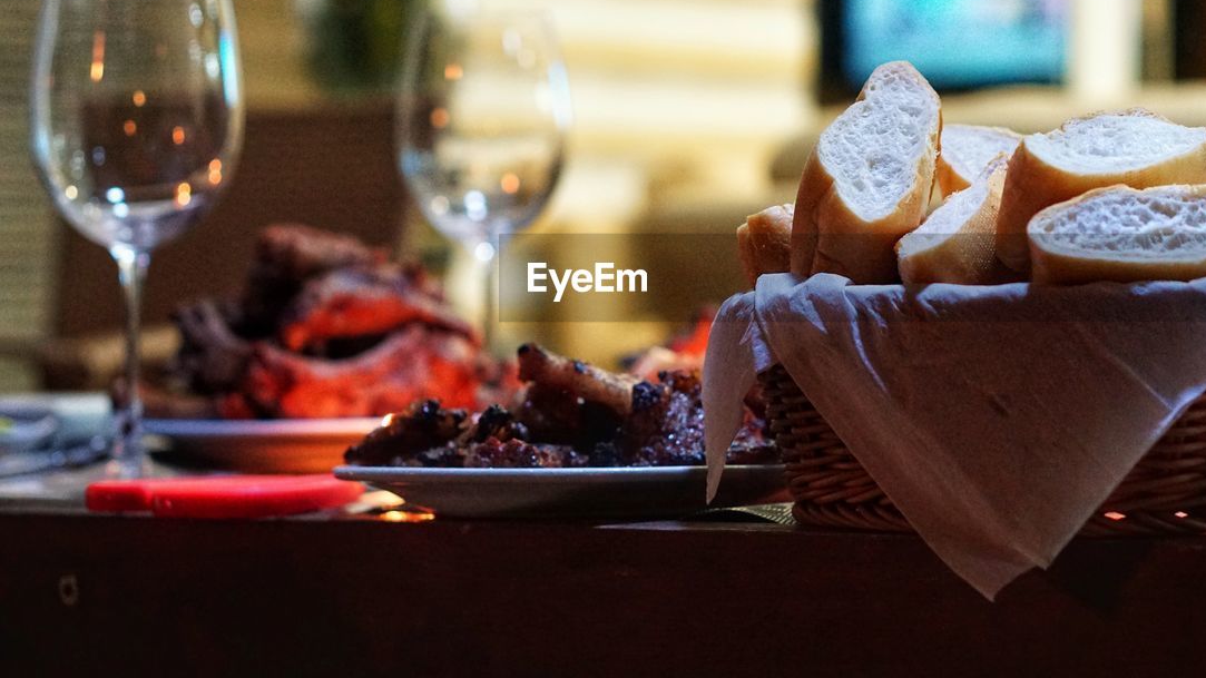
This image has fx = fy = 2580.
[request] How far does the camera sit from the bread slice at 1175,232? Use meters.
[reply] 0.894 m
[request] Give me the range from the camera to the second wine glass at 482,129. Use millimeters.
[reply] 1403 mm
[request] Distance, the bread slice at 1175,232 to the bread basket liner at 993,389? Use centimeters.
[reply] 8.4 cm
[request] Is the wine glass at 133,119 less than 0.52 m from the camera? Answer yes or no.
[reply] no
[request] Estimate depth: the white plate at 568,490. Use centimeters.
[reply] 97.9 cm
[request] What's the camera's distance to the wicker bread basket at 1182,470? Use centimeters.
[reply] 88.7 cm
